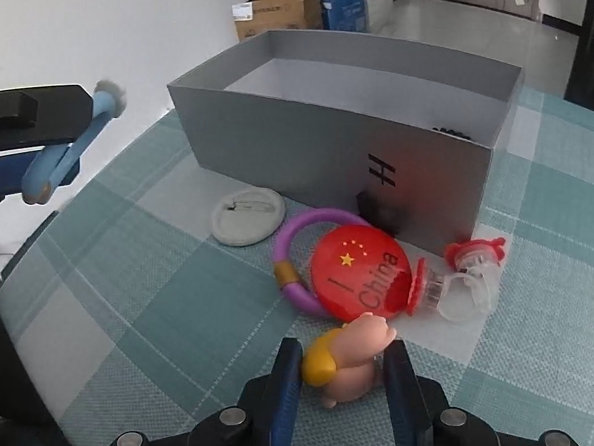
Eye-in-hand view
[request] Thinking about their actual sizes, which is smaller, the pink toy or the grey box at pixel (318, 117)?
Options: the pink toy | the grey box
[reply] the pink toy
[request] Considering the location of the red badge at pixel (358, 267), what displacement along the camera's left/right, up/down and forward/back would the pink toy at pixel (340, 365) need to reach it?
Options: right: 1 centimetre, up: 3 centimetres, forward: 3 centimetres | right: 1 centimetre, down: 3 centimetres, forward: 3 centimetres
[reply] right: 1 centimetre, up: 3 centimetres, forward: 3 centimetres
[request] What should the robot do to move the grey box at pixel (318, 117) to where the pink toy at pixel (340, 365) is? Give the distances along the camera's left/right, up/down and forward/back.
Options: right: 1 centimetre, up: 9 centimetres, back: 2 centimetres | right: 1 centimetre, down: 9 centimetres, back: 2 centimetres
[reply] right: 1 centimetre, down: 9 centimetres, back: 2 centimetres
